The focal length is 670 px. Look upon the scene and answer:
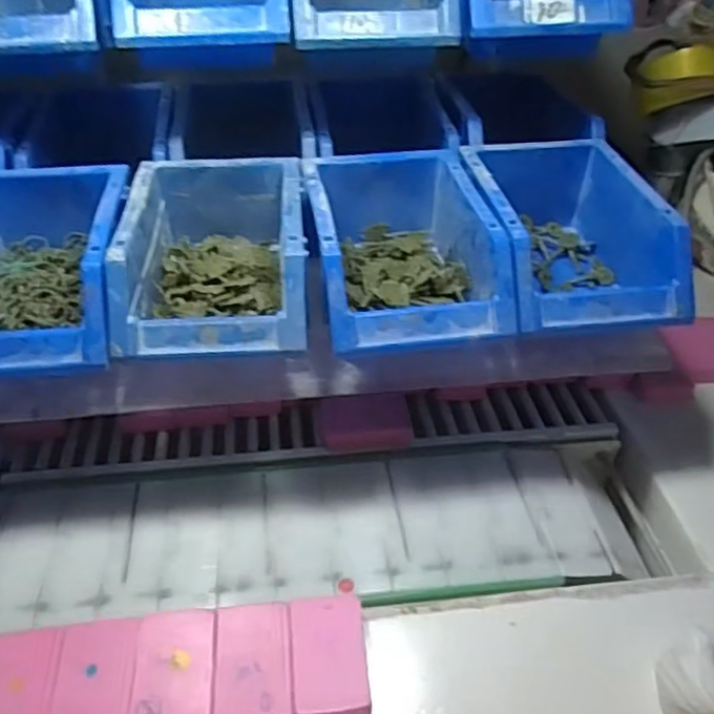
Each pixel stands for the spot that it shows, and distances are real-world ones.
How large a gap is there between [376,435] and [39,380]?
259 millimetres

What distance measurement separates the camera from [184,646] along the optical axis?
39.6cm

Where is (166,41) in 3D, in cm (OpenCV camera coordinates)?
(-13.3, -22.0, 46.4)

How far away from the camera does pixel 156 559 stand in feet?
1.490

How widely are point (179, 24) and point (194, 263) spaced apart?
16.6 centimetres

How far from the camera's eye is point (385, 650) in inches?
16.62

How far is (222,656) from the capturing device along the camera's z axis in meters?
0.394

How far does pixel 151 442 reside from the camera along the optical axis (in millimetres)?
546

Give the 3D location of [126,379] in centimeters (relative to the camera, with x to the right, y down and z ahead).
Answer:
(-15.3, 1.5, 44.1)

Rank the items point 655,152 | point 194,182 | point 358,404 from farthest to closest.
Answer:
point 655,152 > point 358,404 > point 194,182

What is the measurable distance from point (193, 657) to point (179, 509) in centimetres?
12.0

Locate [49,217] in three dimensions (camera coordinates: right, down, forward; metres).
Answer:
(-0.244, -0.110, 0.526)

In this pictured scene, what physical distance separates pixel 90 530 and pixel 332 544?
0.560 feet

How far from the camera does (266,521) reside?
48.2cm

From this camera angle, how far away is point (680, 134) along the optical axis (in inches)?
25.82

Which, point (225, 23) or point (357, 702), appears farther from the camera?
point (225, 23)

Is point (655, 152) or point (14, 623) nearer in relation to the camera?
point (14, 623)

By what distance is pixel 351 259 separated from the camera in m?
0.524

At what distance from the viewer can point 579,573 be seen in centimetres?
46.0

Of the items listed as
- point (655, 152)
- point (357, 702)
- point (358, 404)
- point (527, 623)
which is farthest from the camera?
point (655, 152)

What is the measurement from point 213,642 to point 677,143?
0.608 metres

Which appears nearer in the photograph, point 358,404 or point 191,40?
point 191,40

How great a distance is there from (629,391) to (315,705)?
38.3 centimetres
